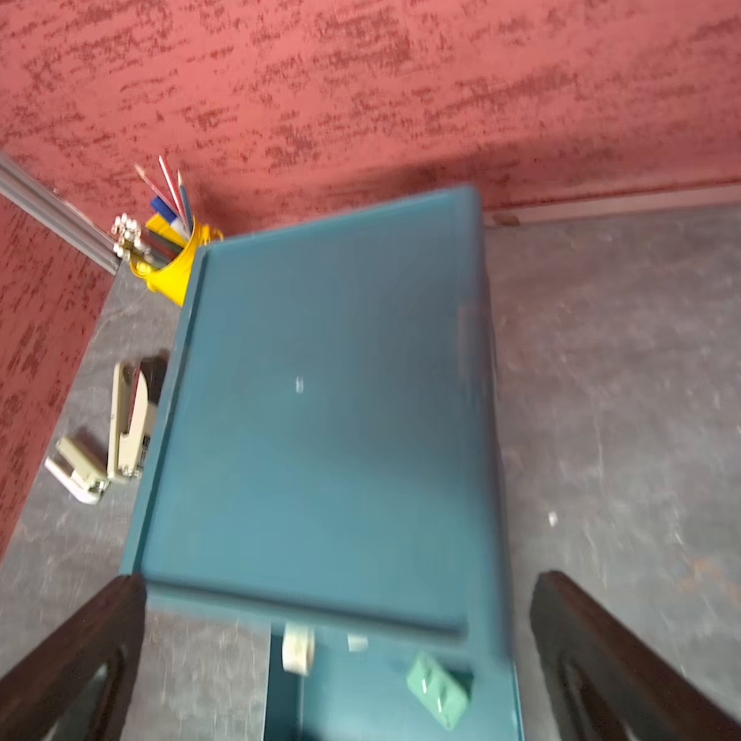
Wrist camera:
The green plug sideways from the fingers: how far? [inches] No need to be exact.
right: 3 inches
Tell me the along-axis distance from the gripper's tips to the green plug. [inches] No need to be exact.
4 inches
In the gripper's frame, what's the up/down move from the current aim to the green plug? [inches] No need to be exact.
down: 9 inches
